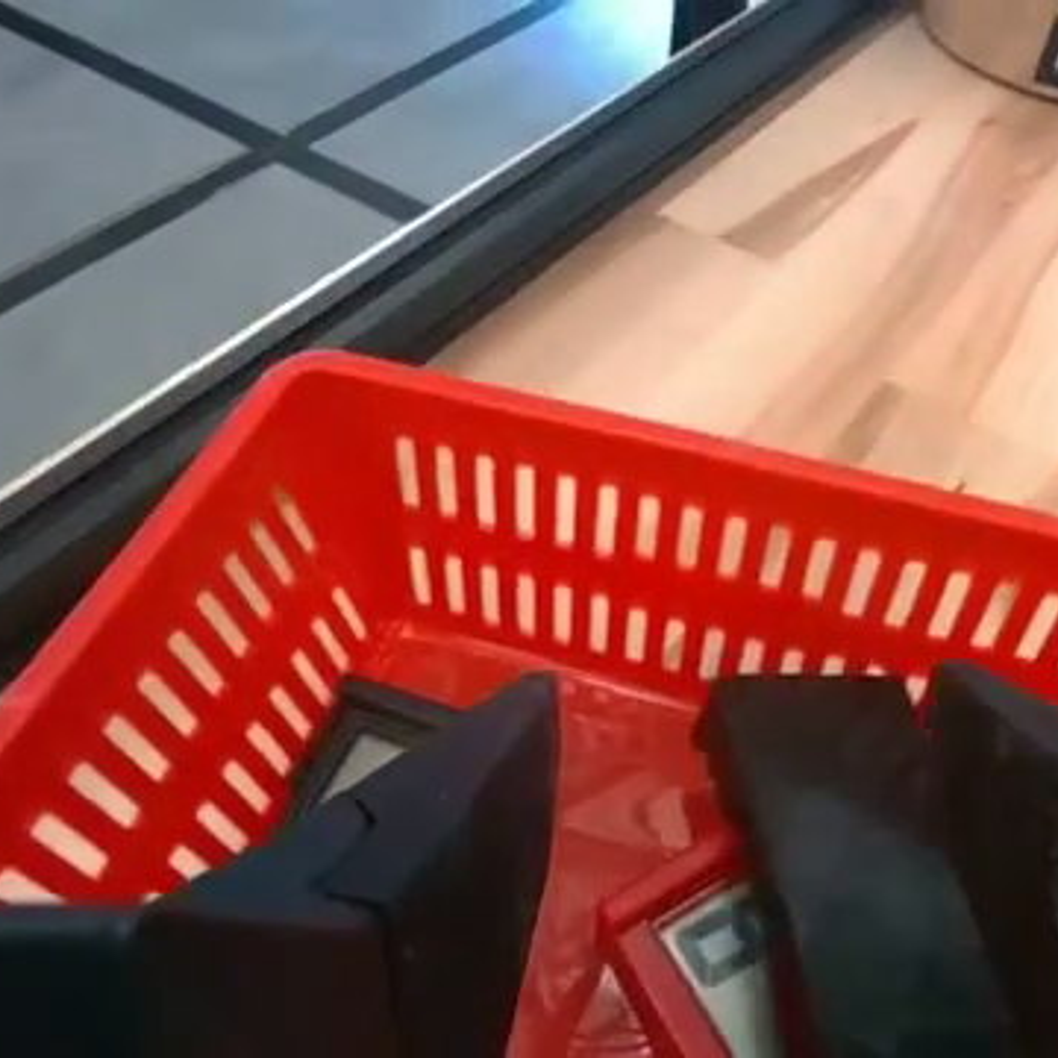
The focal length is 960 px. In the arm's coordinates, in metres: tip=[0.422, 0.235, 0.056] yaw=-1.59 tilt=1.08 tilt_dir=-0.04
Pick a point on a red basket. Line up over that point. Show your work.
Red basket: at (430, 530)
Going straight down, the gripper lands at: (727, 856)
Gap right in the picture ≈ -0.051 m
Gap up in the picture ≈ 0.053 m
Picture right, in the arm's axes = (cos(yaw), sin(yaw)) = (cos(-1.59), sin(-1.59)) = (-0.019, -1.000)
Picture up, in the arm's axes = (-sin(yaw), cos(yaw)) = (1.000, -0.019)
Move = gap right × picture right + gap up × picture up = -0.051 × (-0.019, -1.000) + 0.053 × (1.000, -0.019) = (0.054, 0.050) m
Target = tip + move = (0.422, 0.235) + (0.054, 0.050) = (0.476, 0.285) m
Length of the move = √(0.054² + 0.050²) = 0.074 m
Lined up before the move (within 0.02 m)? 0.074 ≥ 0.02, so no
